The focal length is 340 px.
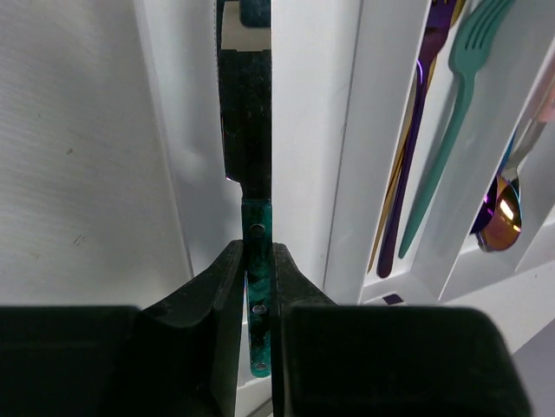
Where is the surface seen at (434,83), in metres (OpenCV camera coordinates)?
(0.087, -0.068, 0.178)

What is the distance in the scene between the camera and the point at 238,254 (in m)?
0.124

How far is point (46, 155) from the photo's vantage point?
0.135 metres

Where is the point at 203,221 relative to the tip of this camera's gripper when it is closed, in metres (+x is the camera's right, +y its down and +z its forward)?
(-0.030, -0.012, 0.026)

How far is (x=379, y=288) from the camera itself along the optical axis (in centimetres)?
26.4

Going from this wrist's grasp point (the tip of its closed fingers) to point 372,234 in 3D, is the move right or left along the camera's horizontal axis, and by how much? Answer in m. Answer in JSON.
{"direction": "right", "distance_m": 0.058}

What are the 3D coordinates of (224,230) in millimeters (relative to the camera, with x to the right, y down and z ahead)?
(-25, 10, 184)

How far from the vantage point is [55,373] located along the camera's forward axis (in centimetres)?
3.0

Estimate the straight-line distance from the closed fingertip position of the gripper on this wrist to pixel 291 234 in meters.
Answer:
0.058

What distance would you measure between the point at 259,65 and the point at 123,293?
148 mm

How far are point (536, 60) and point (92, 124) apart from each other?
0.660 ft

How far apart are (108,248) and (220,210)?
5.8cm

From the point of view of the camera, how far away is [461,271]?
0.280m

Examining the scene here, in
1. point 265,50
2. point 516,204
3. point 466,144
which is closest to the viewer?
point 265,50

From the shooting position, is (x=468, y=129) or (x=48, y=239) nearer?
(x=48, y=239)

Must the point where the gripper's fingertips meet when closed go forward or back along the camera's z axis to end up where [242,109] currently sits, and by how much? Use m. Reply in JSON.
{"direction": "back", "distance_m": 0.046}

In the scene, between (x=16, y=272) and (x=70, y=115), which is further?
(x=16, y=272)

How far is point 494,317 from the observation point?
416 mm

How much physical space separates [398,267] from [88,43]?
242 millimetres

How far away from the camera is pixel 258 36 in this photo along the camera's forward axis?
94mm

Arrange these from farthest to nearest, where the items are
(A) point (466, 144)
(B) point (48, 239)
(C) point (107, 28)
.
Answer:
1. (A) point (466, 144)
2. (B) point (48, 239)
3. (C) point (107, 28)

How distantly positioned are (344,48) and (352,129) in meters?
0.037

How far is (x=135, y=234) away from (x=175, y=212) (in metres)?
0.023

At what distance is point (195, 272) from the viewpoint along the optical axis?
192mm

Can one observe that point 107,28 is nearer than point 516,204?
Yes

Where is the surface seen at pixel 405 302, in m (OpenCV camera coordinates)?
(0.102, 0.069, 0.257)

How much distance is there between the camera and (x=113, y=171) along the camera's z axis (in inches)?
5.82
